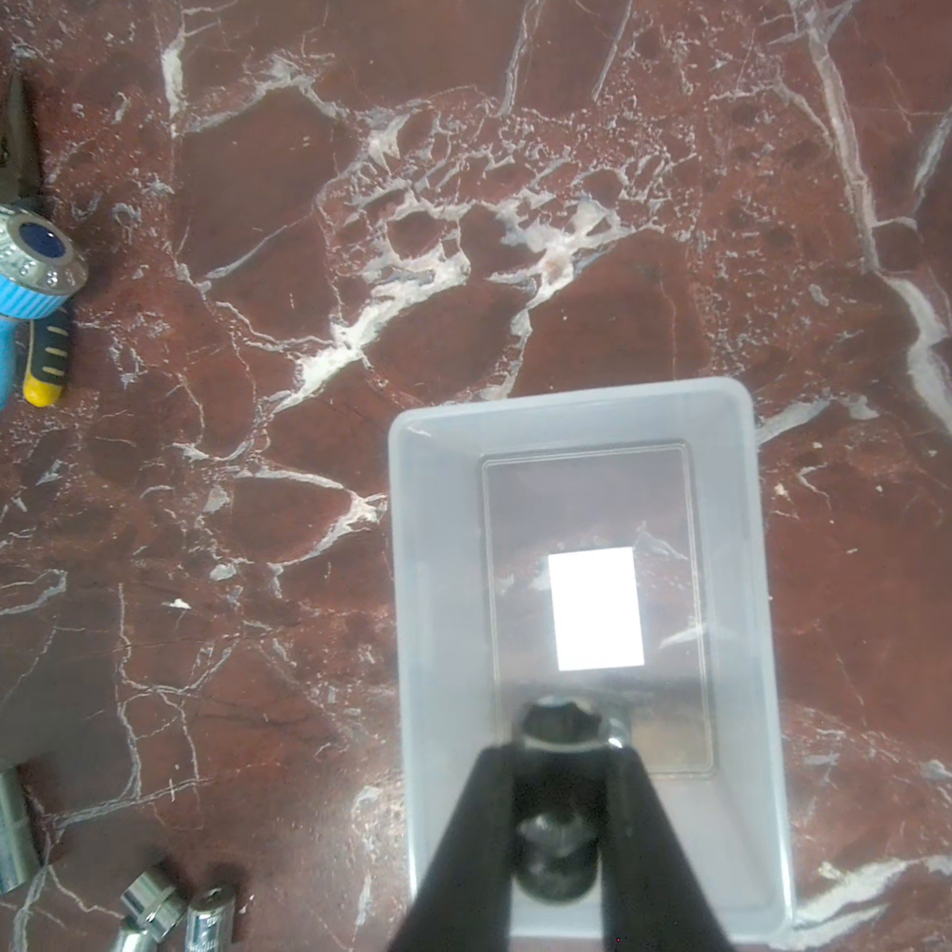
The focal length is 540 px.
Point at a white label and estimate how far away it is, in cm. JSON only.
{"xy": [595, 606], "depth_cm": 22.6}
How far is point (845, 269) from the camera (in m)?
0.220
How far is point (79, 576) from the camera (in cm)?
26.2
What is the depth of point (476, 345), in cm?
24.1
